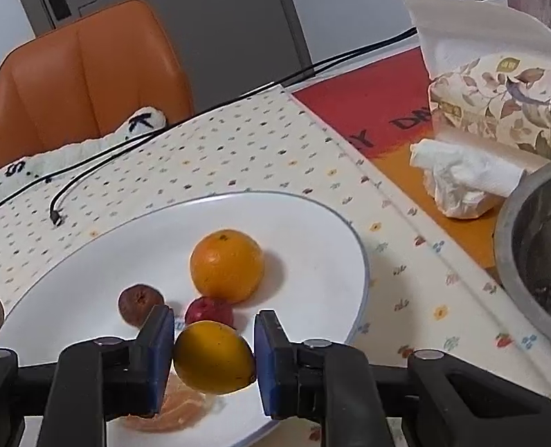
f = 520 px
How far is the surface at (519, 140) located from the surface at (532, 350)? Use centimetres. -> 15.4
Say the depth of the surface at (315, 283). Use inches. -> 10.3
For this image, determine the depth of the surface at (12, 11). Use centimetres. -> 146.0
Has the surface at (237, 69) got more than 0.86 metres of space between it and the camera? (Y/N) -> Y
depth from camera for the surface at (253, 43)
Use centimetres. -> 177.2
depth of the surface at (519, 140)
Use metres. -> 0.299
